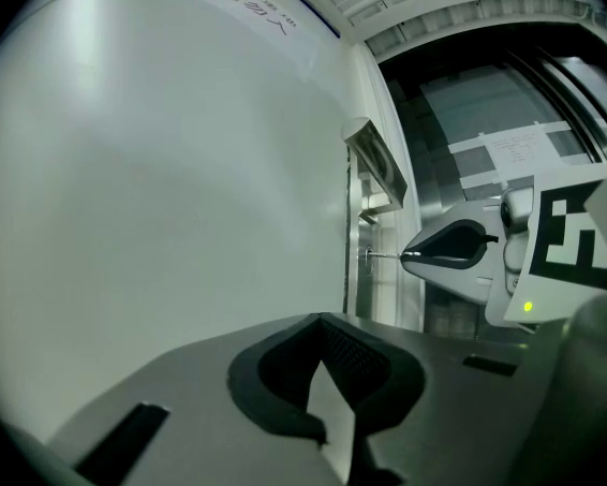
- For this photo, is point (408, 279) or point (356, 263) closer to the camera? Format: JSON
- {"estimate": "point (356, 263)"}
- Depth of point (262, 275) from the viewer (inches)? Format: JSON
- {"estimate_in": 4.3}
- Which is closer to where the photo was taken from, point (450, 219) or point (390, 102)? Format: JSON
- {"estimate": "point (450, 219)"}
- Tell me if point (371, 101) is beyond 25in from the camera. Format: JSON
- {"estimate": false}
- Point (302, 277) — depth (inches)? Format: JSON
- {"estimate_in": 5.3}
